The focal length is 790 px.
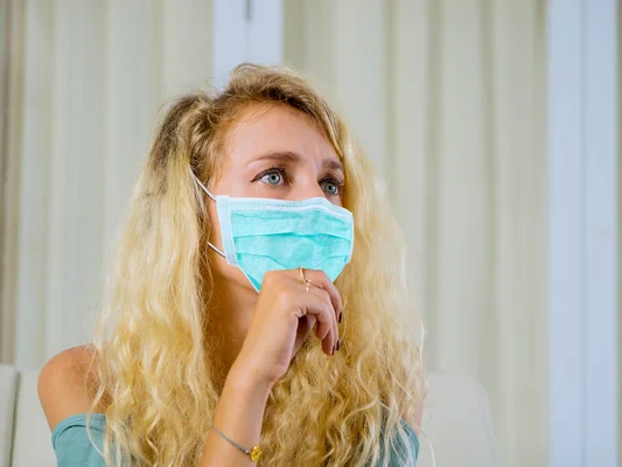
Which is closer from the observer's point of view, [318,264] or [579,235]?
[318,264]

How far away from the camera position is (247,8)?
2.55 meters

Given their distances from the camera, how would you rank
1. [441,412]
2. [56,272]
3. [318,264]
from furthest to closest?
[56,272] > [441,412] > [318,264]

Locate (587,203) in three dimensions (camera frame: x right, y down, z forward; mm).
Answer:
(914, -98, 2624)

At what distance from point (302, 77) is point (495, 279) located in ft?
4.11

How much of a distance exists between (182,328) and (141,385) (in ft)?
0.40

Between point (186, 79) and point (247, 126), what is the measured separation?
110 centimetres

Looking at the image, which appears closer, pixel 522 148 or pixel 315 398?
pixel 315 398

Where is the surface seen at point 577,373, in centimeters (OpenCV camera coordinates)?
(87, 46, 259)

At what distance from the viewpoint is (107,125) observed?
95.3 inches

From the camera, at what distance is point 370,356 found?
1.52 meters

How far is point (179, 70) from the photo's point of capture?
2449 millimetres

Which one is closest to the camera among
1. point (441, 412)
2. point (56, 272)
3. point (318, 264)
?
point (318, 264)

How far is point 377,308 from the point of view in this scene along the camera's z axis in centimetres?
157

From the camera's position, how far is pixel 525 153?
2576 millimetres

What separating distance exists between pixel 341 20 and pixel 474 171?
0.64 metres

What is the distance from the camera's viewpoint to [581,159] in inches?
104

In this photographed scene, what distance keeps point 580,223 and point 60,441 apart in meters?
1.87

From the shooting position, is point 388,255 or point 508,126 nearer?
point 388,255

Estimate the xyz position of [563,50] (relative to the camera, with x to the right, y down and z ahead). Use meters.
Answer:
(0.84, -0.61, 2.65)

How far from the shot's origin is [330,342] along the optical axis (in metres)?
1.27

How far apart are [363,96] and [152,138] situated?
1.09 meters

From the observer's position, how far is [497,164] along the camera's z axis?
2.55 m
